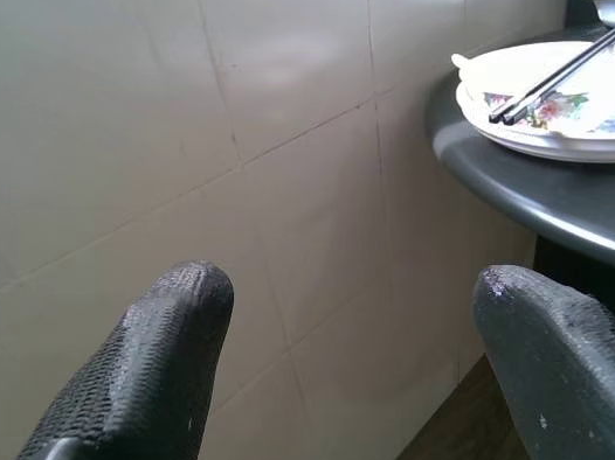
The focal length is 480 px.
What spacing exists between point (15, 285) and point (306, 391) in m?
0.41

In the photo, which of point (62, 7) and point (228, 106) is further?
point (228, 106)

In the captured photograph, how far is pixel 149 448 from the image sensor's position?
0.06 m

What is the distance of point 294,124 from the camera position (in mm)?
466

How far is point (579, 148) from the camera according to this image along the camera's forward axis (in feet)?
1.04

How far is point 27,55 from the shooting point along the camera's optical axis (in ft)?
0.96

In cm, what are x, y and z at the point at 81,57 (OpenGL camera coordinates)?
(-14.8, 11.3, -31.4)

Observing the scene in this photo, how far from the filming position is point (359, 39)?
19.27 inches

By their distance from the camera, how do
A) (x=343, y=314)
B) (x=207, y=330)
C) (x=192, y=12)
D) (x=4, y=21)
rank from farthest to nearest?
1. (x=343, y=314)
2. (x=192, y=12)
3. (x=4, y=21)
4. (x=207, y=330)

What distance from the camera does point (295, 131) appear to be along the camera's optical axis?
470mm

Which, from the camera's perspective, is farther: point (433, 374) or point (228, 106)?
point (433, 374)

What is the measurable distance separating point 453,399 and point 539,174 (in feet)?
2.49

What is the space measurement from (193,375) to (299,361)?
0.55 meters

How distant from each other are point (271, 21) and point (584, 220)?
0.960 feet

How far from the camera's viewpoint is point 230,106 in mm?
409

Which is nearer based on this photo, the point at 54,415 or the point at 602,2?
the point at 54,415

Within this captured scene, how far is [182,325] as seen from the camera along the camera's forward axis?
0.08 m

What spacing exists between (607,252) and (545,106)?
0.380 ft

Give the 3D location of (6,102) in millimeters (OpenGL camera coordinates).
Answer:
(-183, 78, -294)

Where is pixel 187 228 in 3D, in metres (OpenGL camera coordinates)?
(-0.104, 0.001, -0.418)

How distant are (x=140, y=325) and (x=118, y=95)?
308 millimetres

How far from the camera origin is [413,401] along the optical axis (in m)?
0.92

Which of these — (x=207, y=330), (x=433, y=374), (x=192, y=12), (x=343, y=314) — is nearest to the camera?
(x=207, y=330)
